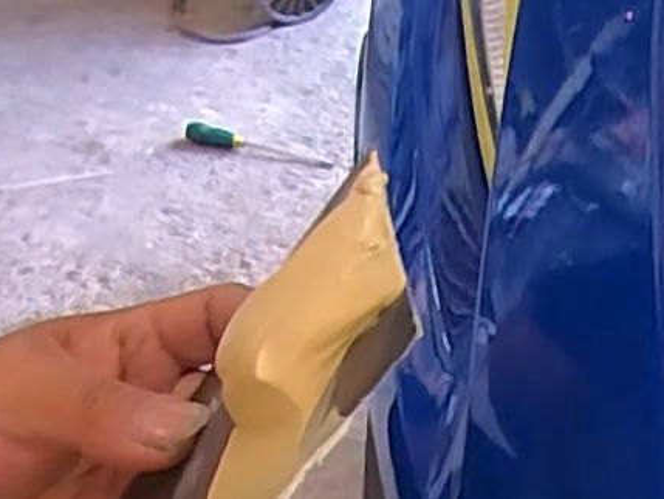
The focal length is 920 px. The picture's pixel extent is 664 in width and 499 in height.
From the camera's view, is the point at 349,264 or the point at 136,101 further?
the point at 136,101

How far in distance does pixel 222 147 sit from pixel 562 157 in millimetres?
732

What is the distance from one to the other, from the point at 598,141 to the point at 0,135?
42.18 inches

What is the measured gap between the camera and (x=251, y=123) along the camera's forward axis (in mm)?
1437

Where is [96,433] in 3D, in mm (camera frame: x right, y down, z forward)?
(-59, 46, 230)

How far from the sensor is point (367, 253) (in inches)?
7.51

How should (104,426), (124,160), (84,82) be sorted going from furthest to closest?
(84,82) → (124,160) → (104,426)

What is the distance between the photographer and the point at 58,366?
0.814 feet

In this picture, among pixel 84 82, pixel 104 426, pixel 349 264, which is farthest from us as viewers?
pixel 84 82

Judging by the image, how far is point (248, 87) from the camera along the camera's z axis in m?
1.507

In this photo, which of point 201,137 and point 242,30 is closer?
point 201,137

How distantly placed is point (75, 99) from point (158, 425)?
4.331 ft

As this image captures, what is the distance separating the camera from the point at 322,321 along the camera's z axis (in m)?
0.185

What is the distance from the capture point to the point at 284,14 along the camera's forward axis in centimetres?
161.4

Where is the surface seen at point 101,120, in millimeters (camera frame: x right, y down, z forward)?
(-362, -203, 1437)

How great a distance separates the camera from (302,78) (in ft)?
5.016

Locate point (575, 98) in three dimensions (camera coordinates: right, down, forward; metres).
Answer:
(0.193, -0.120, 0.744)

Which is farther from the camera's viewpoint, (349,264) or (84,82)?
(84,82)

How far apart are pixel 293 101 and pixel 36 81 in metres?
0.428

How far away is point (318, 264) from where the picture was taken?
0.632 feet

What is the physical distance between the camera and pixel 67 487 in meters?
0.262

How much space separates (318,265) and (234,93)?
52.68 inches

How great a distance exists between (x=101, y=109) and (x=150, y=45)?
19.0 centimetres
